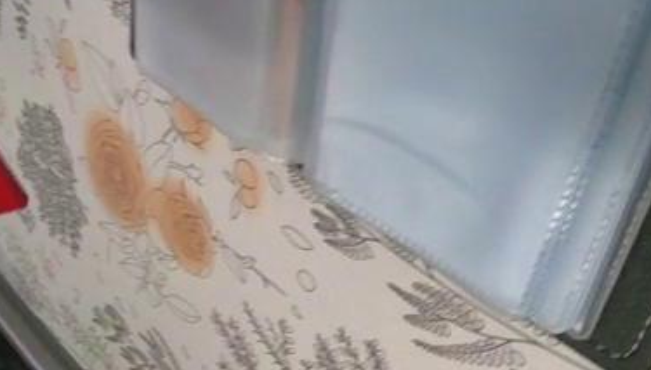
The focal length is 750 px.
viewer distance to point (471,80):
0.13 meters
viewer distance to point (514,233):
0.13 meters
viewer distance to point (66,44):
0.25 meters
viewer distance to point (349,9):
0.14 meters
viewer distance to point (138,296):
0.27 meters
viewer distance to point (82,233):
0.29 meters
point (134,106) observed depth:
0.23 meters
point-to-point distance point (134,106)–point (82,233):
0.08 meters
